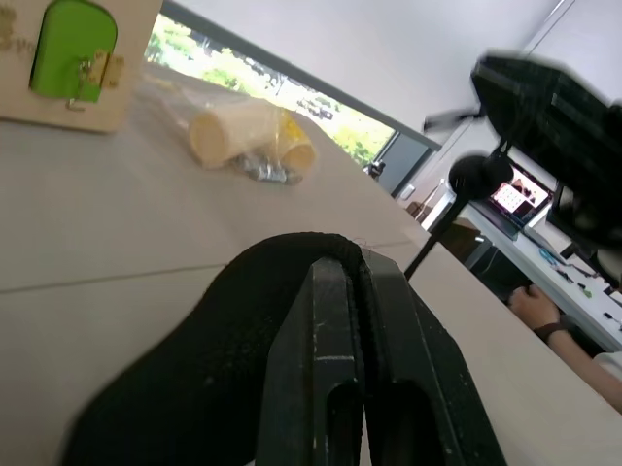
Question: For this image, determine the depth of the point at 391,324. (in mm) Roughly is fine.
Answer: 65 mm

Question: I wonder if the point at 236,164 is further away from the camera than the point at 30,106.
Answer: yes

Question: If you measured from the camera, would the point at 262,37 or the point at 243,182 be closer?
Answer: the point at 243,182

Question: I'm checking: the point at 57,112 further than 150 mm from the camera?
Answer: yes

Question: What is the depth value of the point at 236,193, in mm? Roughly is fine.
Answer: 389 mm

